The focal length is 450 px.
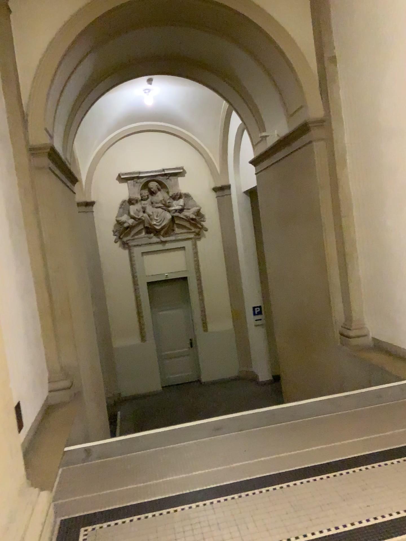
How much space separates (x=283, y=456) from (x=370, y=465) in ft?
1.67

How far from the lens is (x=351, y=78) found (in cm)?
453

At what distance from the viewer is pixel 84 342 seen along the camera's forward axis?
498 centimetres

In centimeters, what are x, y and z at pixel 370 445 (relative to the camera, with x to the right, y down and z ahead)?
(104, 113, 280)

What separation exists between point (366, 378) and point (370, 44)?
3302 mm

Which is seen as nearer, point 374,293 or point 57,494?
point 57,494

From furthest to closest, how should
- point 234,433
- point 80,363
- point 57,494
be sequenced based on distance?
point 80,363, point 234,433, point 57,494

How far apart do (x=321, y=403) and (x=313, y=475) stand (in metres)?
1.02

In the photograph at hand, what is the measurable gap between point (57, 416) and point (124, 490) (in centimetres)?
169

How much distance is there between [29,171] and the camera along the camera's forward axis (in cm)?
443

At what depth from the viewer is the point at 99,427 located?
472 cm

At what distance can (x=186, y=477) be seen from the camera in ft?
8.87

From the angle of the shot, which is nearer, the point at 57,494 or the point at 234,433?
the point at 57,494

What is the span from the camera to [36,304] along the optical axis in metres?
4.31

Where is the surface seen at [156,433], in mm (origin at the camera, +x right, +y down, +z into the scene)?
(-342, 1267, 3375)

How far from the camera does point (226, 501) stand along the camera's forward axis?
2.43 meters

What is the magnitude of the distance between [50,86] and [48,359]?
9.23 ft

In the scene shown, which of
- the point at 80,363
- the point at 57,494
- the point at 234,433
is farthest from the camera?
the point at 80,363

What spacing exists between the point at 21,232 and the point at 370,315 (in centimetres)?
371

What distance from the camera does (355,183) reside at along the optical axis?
4680 millimetres

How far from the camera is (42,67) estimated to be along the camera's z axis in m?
4.59

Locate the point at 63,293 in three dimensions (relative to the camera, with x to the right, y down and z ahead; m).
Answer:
(-1.47, 0.31, 4.77)
